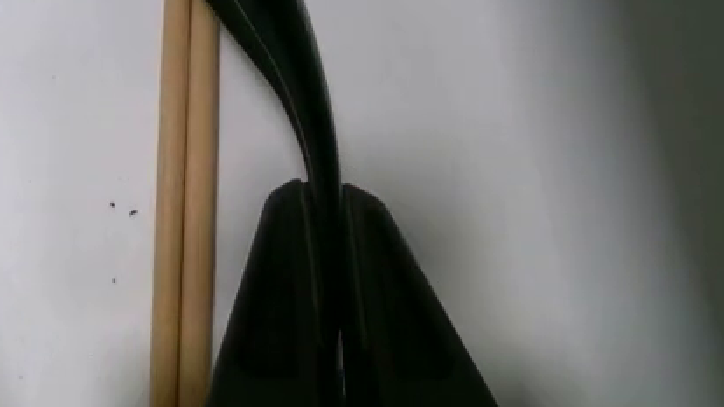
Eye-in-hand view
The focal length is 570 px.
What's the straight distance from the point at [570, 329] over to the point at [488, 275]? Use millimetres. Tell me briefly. That's roughly 23 millimetres.
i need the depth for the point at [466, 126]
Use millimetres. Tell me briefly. About 134 millimetres.
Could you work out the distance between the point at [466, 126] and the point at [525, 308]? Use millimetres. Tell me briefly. Roughly 44 millimetres.
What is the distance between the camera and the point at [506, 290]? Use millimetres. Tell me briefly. 137 millimetres or so.
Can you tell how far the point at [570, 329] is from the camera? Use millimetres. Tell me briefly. 138 millimetres.
